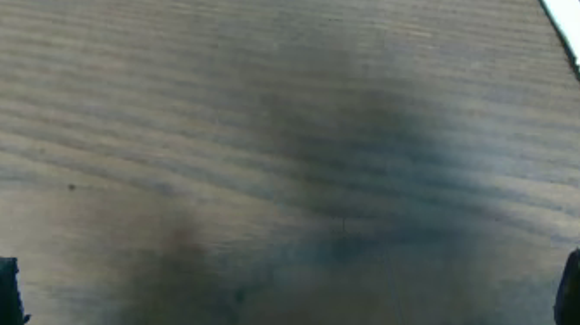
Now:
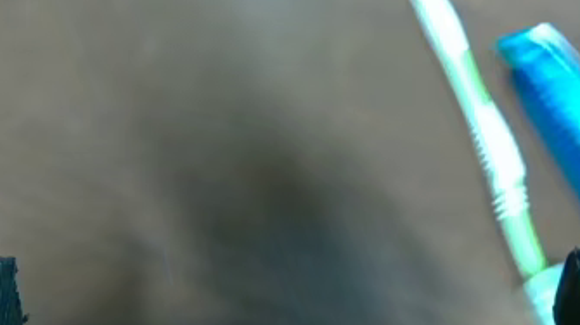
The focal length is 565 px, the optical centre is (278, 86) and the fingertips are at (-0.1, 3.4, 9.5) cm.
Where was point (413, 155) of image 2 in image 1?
[473, 33]
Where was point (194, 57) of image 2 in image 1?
out of view
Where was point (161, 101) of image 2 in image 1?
[194, 26]
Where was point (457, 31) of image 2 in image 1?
out of view
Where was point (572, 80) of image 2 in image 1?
out of view
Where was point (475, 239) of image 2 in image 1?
[558, 107]
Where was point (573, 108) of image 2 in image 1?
out of view
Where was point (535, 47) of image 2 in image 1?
out of view
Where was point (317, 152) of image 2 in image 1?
[367, 48]
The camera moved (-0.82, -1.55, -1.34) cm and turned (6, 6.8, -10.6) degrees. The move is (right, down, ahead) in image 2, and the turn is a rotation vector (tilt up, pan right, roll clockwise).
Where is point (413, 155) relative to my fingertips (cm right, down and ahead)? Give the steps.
Same point in image 1: (473, 33)
Lens distortion: small
With the camera's turn undone = (473, 33) rotated by (-6, -6.8, 10.6) degrees = (401, 122)
Shift in y = 122 − 155 = -33 px
Pixels from centre = 122 − 86 = 36 px
Depth = (focal length × move down − pixels from centre × move ahead) / shift = (565 × (-1.55) − 36 × (-1.34)) / (-33) = (-875.75 − (-48.24)) / (-33) = -827.51 / (-33) = 25.1 cm
Right of the camera = (x − centre x) × depth / focal length = (413 − 278) × 25.1 / 565 = 6.0 cm
Down from the camera = (y − centre y) × depth / focal length = (155 − 86) × 25.1 / 565 = 3.1 cm
Offset = (right, down, depth) − fingertips = (6.0, 3.1, 25.1) − (-0.1, 3.4, 9.5) = (6.1, -0.3, 15.6) cm
Between the fingers? no
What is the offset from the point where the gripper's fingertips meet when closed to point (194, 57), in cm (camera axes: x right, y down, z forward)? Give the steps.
Same point in image 1: out of view, so can't triangulate
Estimated depth ≈ 25.3 cm
Right of the camera = (x − centre x) × depth / focal length = (194 − 278) × 25.3 / 565 = -3.8 cm
Down from the camera = (y − centre y) × depth / focal length = (57 − 86) × 25.3 / 565 = -1.3 cm
Offset = (right, down, depth) − fingertips = (-3.8, -1.3, 25.3) − (-0.1, 3.4, 9.5) = (-3.7, -4.7, 15.8) cm
Between the fingers? no
